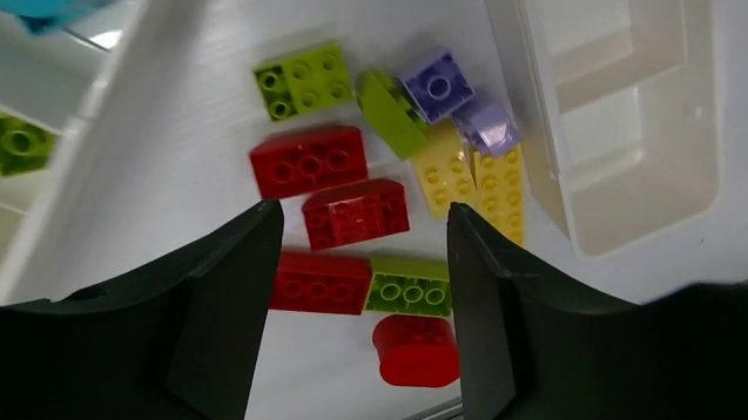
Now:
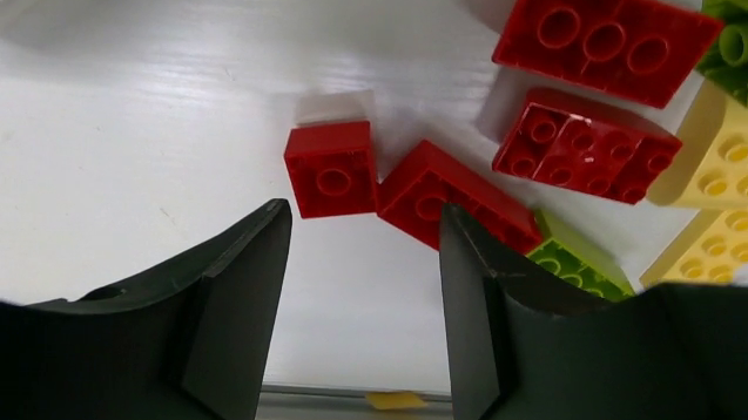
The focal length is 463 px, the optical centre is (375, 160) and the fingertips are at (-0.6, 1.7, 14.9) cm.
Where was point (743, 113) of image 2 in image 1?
[423, 155]
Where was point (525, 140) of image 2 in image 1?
[312, 229]
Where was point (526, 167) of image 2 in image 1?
[323, 242]
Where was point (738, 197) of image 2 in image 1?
[463, 196]
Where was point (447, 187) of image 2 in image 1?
[295, 273]
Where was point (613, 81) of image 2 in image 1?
[335, 178]
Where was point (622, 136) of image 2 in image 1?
[367, 199]
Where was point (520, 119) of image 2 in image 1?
[302, 220]
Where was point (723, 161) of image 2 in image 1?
[434, 183]
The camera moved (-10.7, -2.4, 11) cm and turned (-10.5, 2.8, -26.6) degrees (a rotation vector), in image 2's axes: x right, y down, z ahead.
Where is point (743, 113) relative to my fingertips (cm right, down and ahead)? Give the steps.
Same point in image 1: (423, 155)
Lens distortion: small
Corrected for the turn = (423, 155) rotated by (10.5, -2.8, 26.6) degrees = (418, 90)
Shift in x = 418 - 743 = -325 px
Pixels from centre = 418 - 375 = 43 px
Depth = (focal length × move right - pixels from centre × move ahead) / shift = (463 × (-10.7) - 43 × 11) / (-325) = (-4954.1 - 473) / (-325) = -5427.1 / (-325) = 16.7 cm
Right of the camera ≈ 13.5 cm
Down from the camera ≈ -1.7 cm
Offset = (right, down, depth) - fingertips = (13.5, -1.7, 16.7) - (-0.6, 1.7, 14.9) = (14.1, -3.4, 1.8) cm
Is that point where the fingertips would close? no
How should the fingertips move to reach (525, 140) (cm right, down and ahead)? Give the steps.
Same point in image 1: (312, 229)
Lens distortion: small
Corrected for the turn = (312, 229) rotated by (10.5, -2.8, 26.6) degrees = (285, 106)
Shift in x = 285 - 525 = -240 px
Pixels from centre = 285 - 375 = -90 px
Depth = (focal length × move right - pixels from centre × move ahead) / shift = (463 × (-10.7) - (-90) × 11) / (-240) = (-4954.1 - (-990)) / (-240) = -3964.1 / (-240) = 16.5 cm
Right of the camera = (x - centre x) × depth / focal length = (525 - 375) × 16.5 / 463 = 5.3 cm
Down from the camera = (y - centre y) × depth / focal length = (140 - 160) × 16.5 / 463 = -0.7 cm
Offset = (right, down, depth) - fingertips = (5.3, -0.7, 16.5) - (-0.6, 1.7, 14.9) = (5.9, -2.4, 1.6) cm
Is that point where the fingertips would close? no
